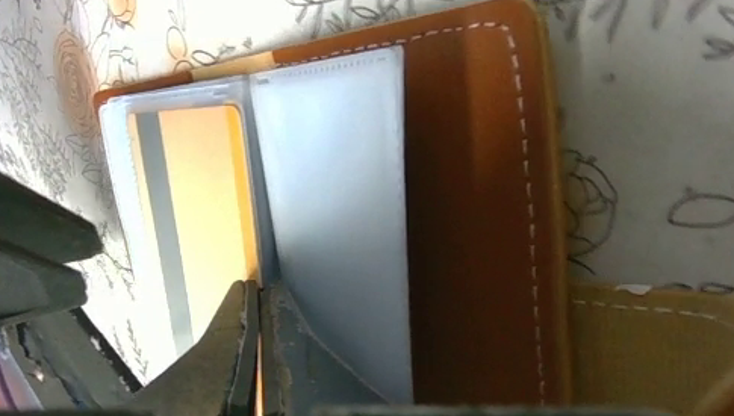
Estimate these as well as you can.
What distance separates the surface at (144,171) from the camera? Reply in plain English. The depth of the surface at (144,171) is 17.5 centimetres.
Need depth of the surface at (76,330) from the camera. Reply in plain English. Measured from the camera, the surface at (76,330) is 30.1 centimetres away.
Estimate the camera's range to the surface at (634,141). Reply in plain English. The distance from the camera to the surface at (634,141) is 9.3 centimetres.
